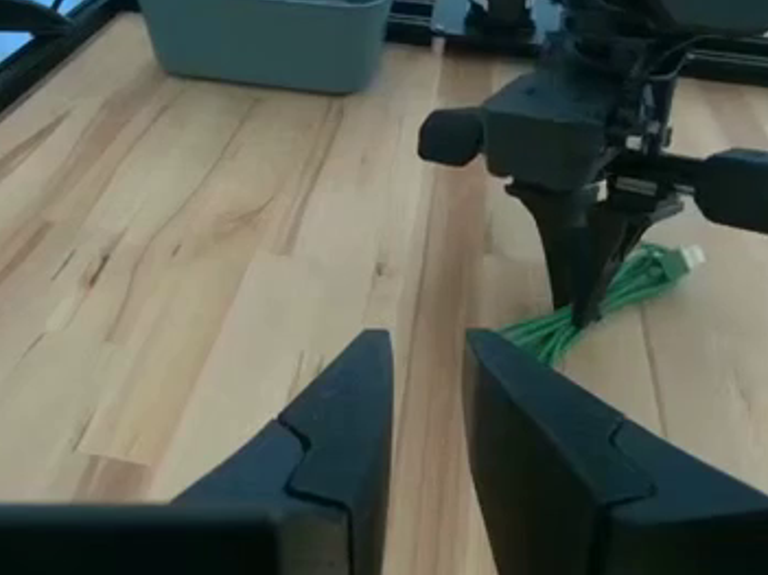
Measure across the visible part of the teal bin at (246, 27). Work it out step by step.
Real size ≈ 19.5 cm
Opposite edges: (140, 2), (384, 25)
Apparent size = √((384 − 140)² + (25 − 2)²) = 245 px
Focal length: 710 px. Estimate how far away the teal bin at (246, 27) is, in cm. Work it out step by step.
Distance from the camera = focal length × real size ÷ apparent size = 710 × 19.5 ÷ 245 = 56.5 cm
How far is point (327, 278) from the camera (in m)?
0.412
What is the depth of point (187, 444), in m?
0.318
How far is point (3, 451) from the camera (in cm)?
31.0
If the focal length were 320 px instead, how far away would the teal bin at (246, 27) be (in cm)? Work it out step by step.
Distance from the camera = focal length × real size ÷ apparent size = 320 × 19.5 ÷ 245 = 25.5 cm
